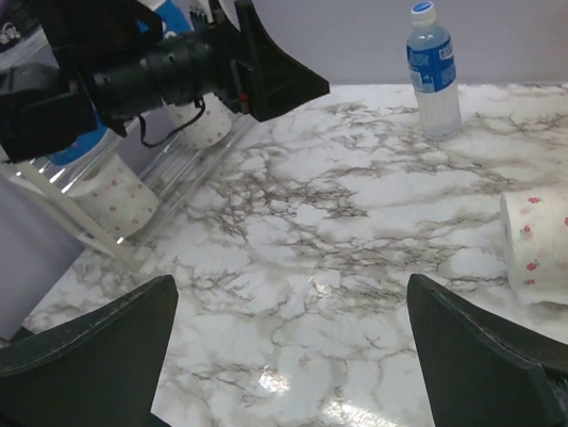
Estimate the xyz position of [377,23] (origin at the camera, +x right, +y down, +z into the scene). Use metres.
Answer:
(0.168, -0.341, 0.755)

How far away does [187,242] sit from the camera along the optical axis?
75.0 cm

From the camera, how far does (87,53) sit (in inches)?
13.83

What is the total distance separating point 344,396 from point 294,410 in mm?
62

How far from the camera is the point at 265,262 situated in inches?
25.45

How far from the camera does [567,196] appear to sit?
40.1 centimetres

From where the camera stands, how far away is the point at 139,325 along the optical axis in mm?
118

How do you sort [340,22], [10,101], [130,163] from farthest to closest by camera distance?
[130,163] > [340,22] > [10,101]

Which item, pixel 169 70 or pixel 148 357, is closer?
pixel 148 357

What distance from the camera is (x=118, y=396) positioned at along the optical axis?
10.4 centimetres

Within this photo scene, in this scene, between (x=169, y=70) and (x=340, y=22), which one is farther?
(x=340, y=22)

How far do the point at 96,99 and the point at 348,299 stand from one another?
14.54 inches

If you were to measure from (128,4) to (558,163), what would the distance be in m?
0.554

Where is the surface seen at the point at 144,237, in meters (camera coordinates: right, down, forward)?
(-0.265, 0.047, 0.804)

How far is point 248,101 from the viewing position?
0.401 m

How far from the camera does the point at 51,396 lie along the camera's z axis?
78 millimetres

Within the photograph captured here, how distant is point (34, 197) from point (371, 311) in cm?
62.4

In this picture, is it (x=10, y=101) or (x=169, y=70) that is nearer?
(x=10, y=101)

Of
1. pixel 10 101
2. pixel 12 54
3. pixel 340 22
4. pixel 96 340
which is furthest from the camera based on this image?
pixel 340 22

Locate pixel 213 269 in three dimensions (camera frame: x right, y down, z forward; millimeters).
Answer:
(-114, 92, 680)

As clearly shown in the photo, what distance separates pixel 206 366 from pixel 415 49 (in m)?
0.522

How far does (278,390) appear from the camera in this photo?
0.501m

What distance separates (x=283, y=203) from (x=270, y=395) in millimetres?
323
